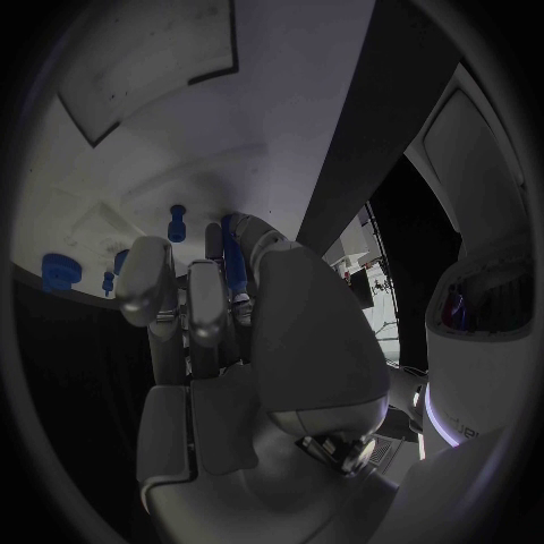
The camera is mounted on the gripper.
[request] Find the real distance, not the image one, between pixel (380, 315) and pixel (294, 212).
[reply] Around 381.4 centimeters
[request] What depth does the camera see pixel (315, 136) at?
[reply] Around 8.7 centimeters
[request] Which object, pixel (294, 212) or pixel (330, 178), has more distance to the camera?
[reply] Pixel (294, 212)
[request] how far away is pixel (167, 190) from the camera in this shot
[reply] Around 8.4 centimeters
[request] What's the distance from my viewpoint to pixel (380, 315)?
[reply] Around 288.7 centimeters
[request] Measure the straight-line distance from pixel (330, 178) to pixel (311, 170).
[reply] Around 2.7 centimeters
[request] Is pixel (311, 170) nearer than 20 centimeters to the camera or not? Yes or no?
[reply] Yes
